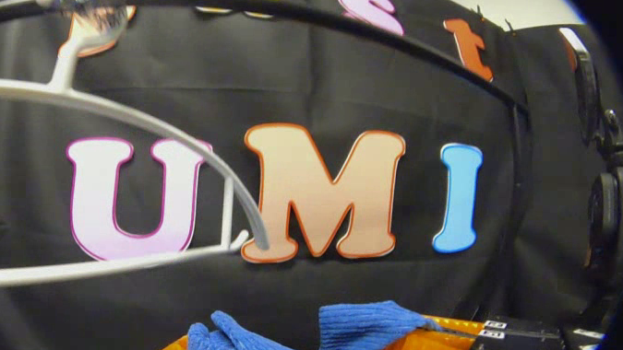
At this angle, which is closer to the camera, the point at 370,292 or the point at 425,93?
the point at 370,292

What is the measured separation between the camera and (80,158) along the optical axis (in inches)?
18.92

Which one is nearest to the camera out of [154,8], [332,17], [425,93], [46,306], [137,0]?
[137,0]

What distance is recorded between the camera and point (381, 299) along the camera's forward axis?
576 mm

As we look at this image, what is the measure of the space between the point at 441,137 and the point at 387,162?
0.170 m

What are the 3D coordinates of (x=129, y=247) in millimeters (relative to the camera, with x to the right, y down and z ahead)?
(-353, 164, 484)

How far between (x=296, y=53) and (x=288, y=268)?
1.688 feet

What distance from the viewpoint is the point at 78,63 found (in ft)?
1.586

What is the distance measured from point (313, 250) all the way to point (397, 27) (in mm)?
697

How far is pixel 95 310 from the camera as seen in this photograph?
0.433 m

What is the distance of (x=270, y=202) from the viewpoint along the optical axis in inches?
21.86

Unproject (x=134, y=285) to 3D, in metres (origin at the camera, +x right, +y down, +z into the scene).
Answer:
(-0.341, 0.255, 0.471)

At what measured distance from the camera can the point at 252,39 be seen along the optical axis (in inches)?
22.71

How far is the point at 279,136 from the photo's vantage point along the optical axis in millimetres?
575

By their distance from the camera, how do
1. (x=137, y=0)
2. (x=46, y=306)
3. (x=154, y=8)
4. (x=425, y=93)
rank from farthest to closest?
(x=425, y=93) → (x=154, y=8) → (x=46, y=306) → (x=137, y=0)

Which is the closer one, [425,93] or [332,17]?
[332,17]

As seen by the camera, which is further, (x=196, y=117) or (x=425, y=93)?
(x=425, y=93)

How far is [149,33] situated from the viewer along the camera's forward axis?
52.4cm

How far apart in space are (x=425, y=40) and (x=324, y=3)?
308 millimetres

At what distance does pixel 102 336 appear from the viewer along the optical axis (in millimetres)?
431

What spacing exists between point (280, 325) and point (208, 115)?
514mm

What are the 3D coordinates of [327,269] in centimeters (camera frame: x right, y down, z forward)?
(4.1, 21.4, 57.7)

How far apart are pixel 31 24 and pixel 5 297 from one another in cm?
85.4
